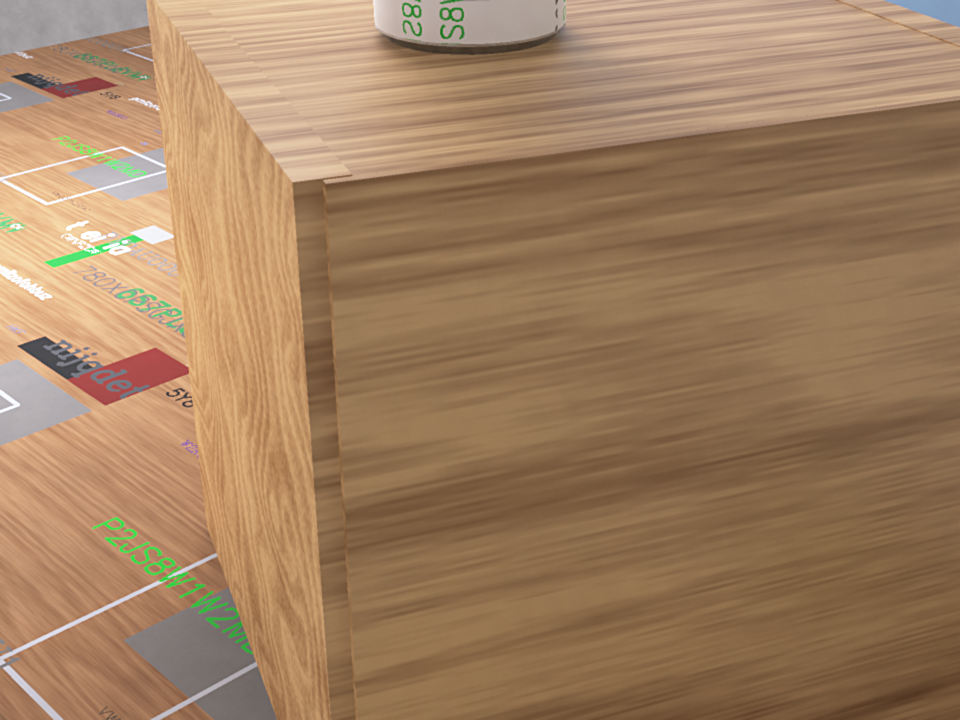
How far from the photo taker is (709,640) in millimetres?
531

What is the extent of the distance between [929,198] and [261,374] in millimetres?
240

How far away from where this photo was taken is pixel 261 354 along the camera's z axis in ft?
1.619

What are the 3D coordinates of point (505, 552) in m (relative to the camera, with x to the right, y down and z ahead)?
(0.009, 0.065, 0.477)

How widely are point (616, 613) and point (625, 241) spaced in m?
0.146

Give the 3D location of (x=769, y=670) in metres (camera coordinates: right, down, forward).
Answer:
(0.114, 0.122, 0.550)

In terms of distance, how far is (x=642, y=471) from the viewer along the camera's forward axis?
48.3 centimetres

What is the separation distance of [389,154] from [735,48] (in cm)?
17.0

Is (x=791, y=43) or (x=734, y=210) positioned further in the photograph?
(x=791, y=43)

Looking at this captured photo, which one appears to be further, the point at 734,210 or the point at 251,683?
the point at 251,683

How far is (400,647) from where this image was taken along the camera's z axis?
18.83 inches

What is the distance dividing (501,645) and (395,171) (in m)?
0.182

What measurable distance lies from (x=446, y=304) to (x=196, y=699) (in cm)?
28.8

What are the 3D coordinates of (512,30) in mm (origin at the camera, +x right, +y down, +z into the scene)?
(12, -120, 512)

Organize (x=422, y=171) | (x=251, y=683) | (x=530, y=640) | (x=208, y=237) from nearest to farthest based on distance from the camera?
1. (x=422, y=171)
2. (x=530, y=640)
3. (x=208, y=237)
4. (x=251, y=683)

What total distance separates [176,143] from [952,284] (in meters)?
0.327

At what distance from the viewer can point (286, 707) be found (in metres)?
0.583

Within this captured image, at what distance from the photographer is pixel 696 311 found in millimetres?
462

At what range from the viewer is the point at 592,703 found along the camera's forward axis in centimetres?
52.3

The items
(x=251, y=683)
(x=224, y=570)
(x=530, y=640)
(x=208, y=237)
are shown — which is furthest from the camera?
(x=224, y=570)

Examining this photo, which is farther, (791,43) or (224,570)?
(224,570)

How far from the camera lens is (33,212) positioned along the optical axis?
1.165m

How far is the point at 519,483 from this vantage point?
46.6 centimetres
